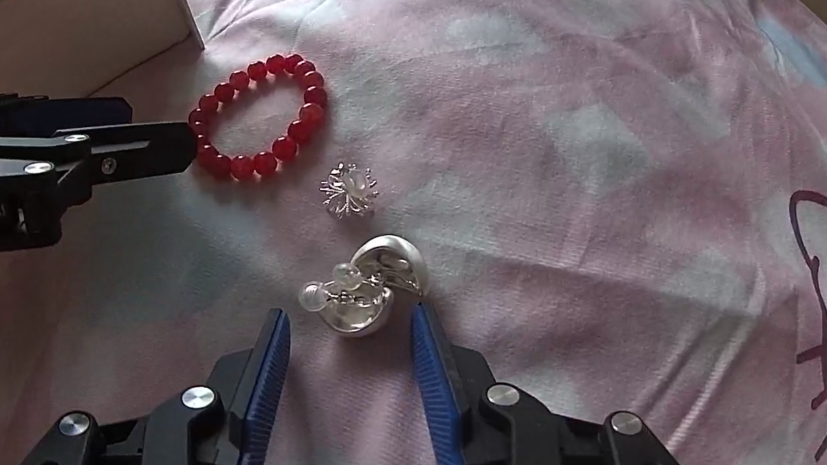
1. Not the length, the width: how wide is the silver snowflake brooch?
0.020 meters.
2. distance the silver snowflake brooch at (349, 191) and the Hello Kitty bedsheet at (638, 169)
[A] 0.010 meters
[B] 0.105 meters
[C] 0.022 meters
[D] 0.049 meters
B
